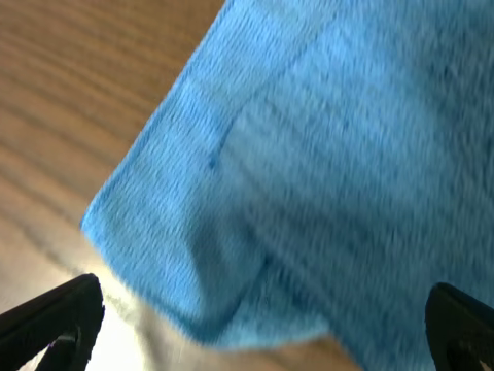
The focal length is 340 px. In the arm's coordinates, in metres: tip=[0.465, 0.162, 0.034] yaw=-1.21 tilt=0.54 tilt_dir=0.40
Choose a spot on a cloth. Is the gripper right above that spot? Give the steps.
Cloth: pixel (358, 165)
Where the gripper would land: (264, 284)
Gap right in the picture ≈ 0.038 m
Gap up in the picture ≈ 0.046 m
Picture right, in the arm's axes = (cos(yaw), sin(yaw)) = (cos(-1.21), sin(-1.21)) = (0.353, -0.936)
Picture up, in the arm's axes = (-sin(yaw), cos(yaw)) = (0.936, 0.353)
Move = gap right × picture right + gap up × picture up = 0.038 × (0.353, -0.936) + 0.046 × (0.936, 0.353) = (0.056, -0.019) m
New position = tip + move = (0.465, 0.162) + (0.056, -0.019) = (0.521, 0.143) m
Distance to move = √(0.056² + (-0.019)²) = 0.059 m
Lined up (within 0.02 m)? 0.059 ≥ 0.02, so no
